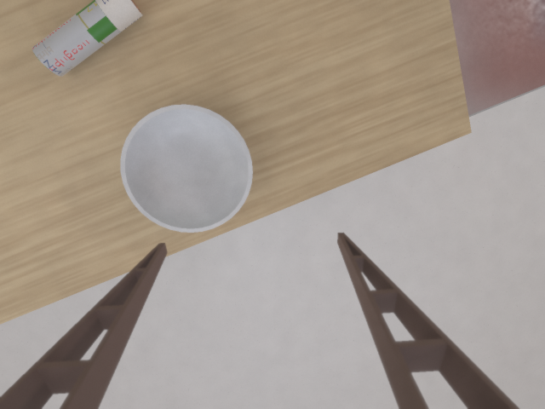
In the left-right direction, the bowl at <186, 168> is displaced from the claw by 5.5 cm left.
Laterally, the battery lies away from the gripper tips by 10.6 cm left.
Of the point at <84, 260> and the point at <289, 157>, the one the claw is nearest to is the point at <289, 157>.
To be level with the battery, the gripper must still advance 10.4 cm.
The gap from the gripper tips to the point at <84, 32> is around 17.4 cm.
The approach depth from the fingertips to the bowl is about 10.7 cm.
